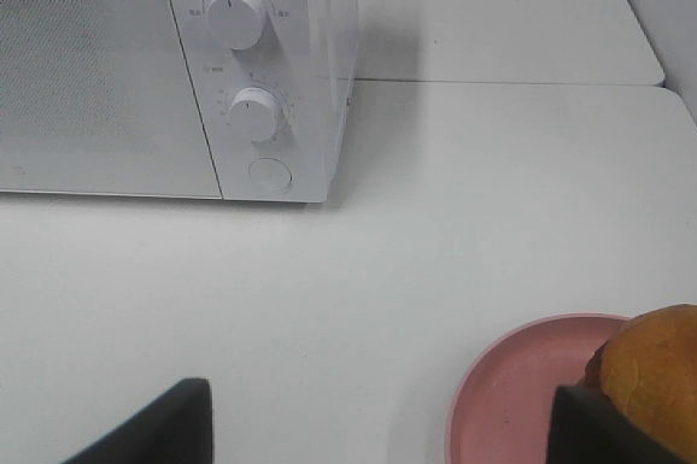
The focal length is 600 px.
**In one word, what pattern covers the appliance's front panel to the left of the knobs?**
Dotted

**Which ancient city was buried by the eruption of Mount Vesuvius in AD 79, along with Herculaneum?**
Pompeii

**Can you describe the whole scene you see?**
I see a white surface with a silver-grey appliance, probably a microwave, at the top left. A pink plate holding a brown bun or burger is at the lower right. Two dark gripper fingers show at the bottom edge.

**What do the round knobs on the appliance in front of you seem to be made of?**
They seem to be made of plastic.

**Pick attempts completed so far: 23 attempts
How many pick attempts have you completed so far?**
I have completed 23 pick attempts so far.

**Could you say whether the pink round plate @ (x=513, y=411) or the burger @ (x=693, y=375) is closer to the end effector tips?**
The burger.

